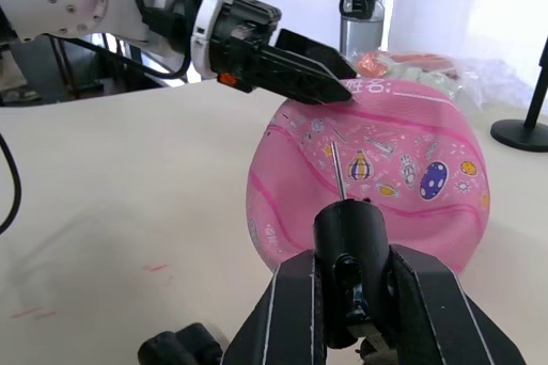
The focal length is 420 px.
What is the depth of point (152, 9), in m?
0.28
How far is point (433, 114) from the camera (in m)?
0.27
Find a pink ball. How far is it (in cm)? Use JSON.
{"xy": [408, 146], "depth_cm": 29.3}
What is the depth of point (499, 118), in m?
0.65
